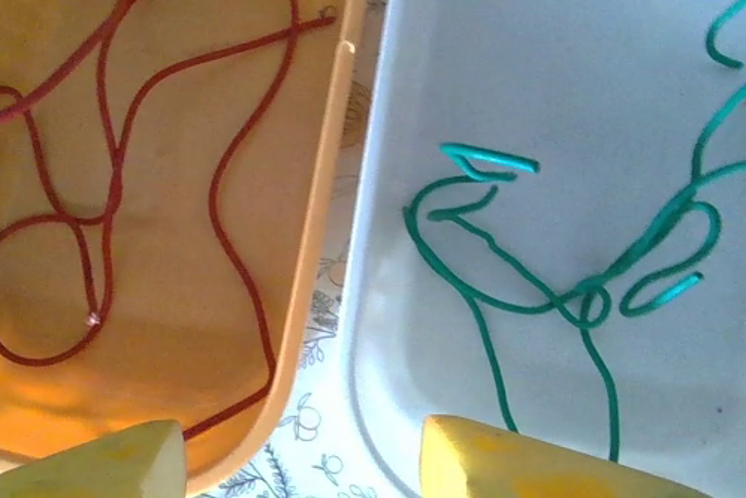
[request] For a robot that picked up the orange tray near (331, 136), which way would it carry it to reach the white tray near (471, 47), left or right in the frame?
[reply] right
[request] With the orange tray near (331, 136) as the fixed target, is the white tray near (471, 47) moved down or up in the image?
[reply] down
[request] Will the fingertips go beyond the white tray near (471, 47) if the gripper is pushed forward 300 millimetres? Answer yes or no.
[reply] yes
